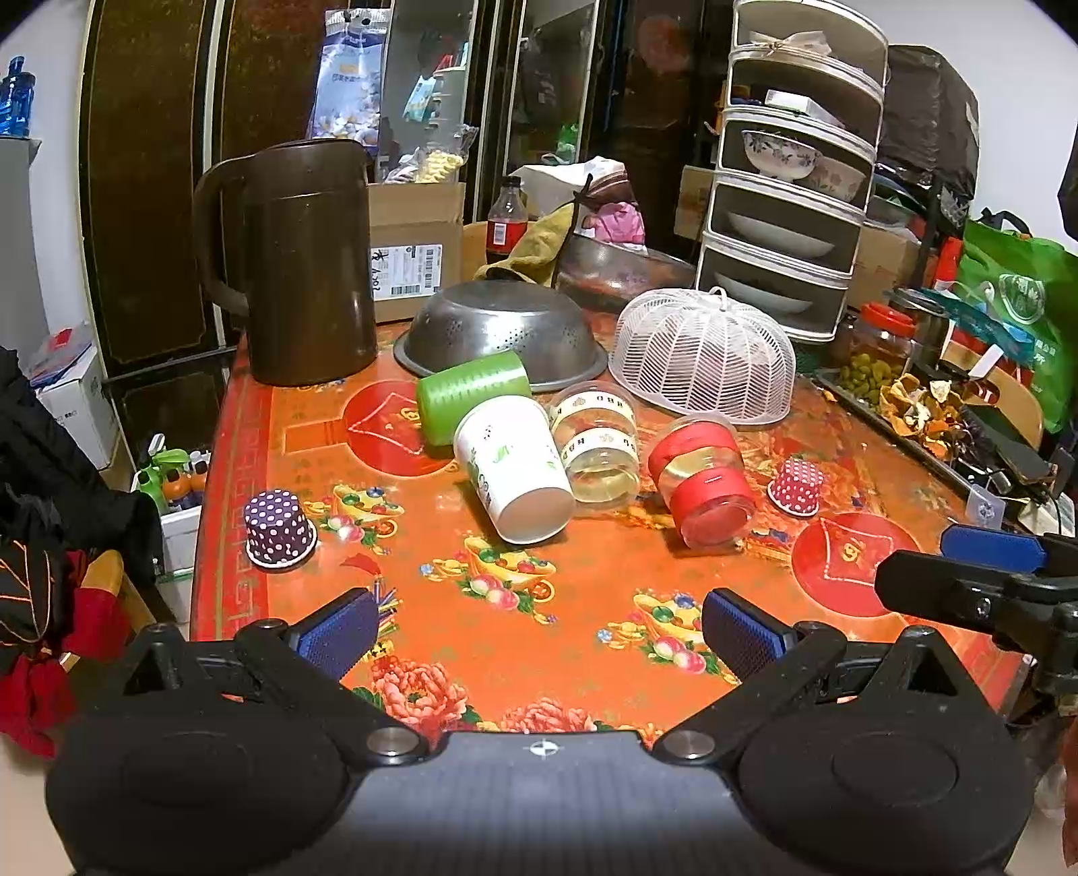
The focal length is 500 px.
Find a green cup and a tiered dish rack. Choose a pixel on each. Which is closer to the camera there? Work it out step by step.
Green cup: at (447, 397), depth ≈ 37.7 cm
Tiered dish rack: at (799, 275), depth ≈ 56.3 cm
Depths: 37.7 < 56.3
Closer: green cup
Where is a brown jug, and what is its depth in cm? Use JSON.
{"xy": [308, 305], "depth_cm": 45.8}
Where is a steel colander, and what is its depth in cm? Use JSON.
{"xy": [469, 321], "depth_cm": 51.1}
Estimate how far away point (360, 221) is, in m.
0.463
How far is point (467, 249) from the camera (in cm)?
70.8
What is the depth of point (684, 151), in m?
1.215
